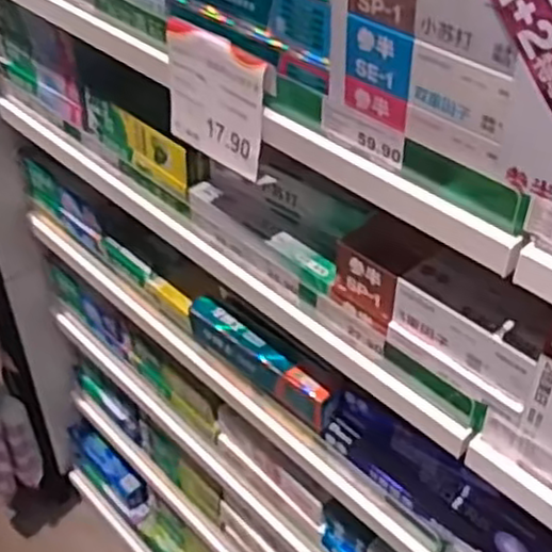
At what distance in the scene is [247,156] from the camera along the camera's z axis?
2.303 feet

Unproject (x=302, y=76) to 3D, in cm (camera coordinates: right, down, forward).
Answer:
(2.4, -17.9, 65.1)

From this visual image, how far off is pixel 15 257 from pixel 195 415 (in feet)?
1.575

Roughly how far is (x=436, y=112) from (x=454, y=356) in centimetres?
24.0

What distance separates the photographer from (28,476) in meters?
1.779

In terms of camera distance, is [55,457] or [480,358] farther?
[55,457]

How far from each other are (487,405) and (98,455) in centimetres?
127.9

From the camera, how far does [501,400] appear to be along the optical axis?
63.9cm

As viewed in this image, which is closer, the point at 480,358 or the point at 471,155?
the point at 471,155

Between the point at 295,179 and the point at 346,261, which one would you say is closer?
the point at 346,261

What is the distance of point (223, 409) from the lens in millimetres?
1161

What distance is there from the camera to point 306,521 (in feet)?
3.611

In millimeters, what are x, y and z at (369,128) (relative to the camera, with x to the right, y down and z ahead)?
(77, -122, 597)

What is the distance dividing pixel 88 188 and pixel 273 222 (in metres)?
0.454

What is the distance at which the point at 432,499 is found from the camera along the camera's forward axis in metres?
0.829

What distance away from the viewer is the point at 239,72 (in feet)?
2.182

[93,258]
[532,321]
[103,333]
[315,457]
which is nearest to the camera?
[532,321]

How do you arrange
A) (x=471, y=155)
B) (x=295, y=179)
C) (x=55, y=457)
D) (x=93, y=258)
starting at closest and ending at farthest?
(x=471, y=155) < (x=295, y=179) < (x=93, y=258) < (x=55, y=457)

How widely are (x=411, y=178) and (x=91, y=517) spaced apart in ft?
5.105

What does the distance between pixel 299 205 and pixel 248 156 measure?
0.442 feet

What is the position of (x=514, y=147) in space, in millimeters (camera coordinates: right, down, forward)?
(167, -90, 501)

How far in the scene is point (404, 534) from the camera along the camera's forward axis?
2.883ft

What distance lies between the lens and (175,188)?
0.915 m
